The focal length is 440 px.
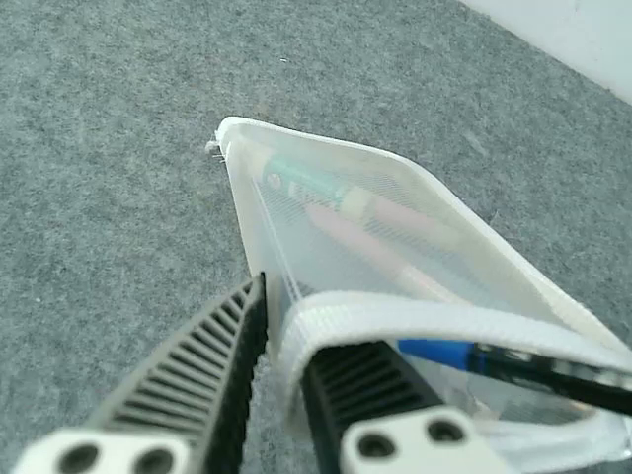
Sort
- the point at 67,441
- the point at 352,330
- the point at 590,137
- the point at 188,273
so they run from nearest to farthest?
the point at 67,441, the point at 352,330, the point at 188,273, the point at 590,137

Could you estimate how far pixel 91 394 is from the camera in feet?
0.702

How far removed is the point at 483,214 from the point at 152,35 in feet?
0.778

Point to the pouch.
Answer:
(395, 227)

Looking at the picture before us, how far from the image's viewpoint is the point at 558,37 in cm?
33.9

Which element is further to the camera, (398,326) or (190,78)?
(190,78)

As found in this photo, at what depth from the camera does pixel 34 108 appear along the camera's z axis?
24.8 cm

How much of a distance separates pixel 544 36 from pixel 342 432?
36.5 cm

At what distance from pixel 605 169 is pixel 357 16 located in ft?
0.685

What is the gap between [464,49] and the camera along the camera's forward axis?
32.8cm

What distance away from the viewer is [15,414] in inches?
8.11

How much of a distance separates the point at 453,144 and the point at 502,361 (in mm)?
207

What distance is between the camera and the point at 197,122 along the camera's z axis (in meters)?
0.265

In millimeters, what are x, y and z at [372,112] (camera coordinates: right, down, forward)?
(38, -86, 294)

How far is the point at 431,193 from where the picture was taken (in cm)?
26.8

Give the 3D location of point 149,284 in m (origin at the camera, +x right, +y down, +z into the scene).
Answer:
(-0.086, 0.023, 0.233)

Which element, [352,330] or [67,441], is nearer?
[67,441]

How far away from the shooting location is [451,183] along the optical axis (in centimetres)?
29.0
